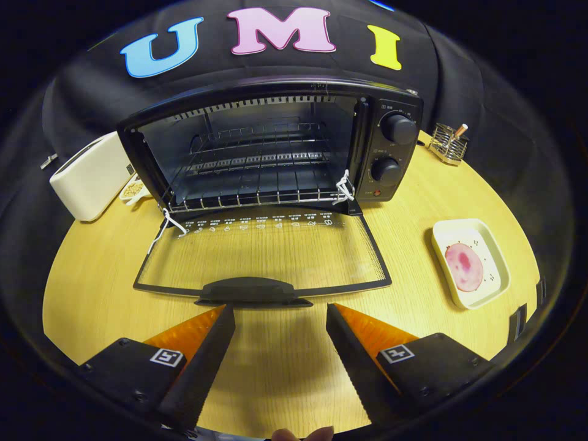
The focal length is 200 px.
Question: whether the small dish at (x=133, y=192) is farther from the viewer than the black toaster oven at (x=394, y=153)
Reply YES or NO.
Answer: YES

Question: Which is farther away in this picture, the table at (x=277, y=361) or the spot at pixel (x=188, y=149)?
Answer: The spot at pixel (x=188, y=149)

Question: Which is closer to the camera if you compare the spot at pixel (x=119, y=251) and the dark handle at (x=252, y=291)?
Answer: The dark handle at (x=252, y=291)

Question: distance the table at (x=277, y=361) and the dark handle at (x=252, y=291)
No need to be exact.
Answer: Approximately 90 millimetres

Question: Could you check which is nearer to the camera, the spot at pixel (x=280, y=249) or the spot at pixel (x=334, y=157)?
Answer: The spot at pixel (x=280, y=249)

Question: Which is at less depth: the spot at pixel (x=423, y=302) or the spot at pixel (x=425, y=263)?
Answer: The spot at pixel (x=423, y=302)

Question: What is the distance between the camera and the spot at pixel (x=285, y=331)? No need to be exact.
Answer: Approximately 173 millimetres

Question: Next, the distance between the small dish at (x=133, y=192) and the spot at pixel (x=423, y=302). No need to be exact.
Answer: Approximately 534 millimetres

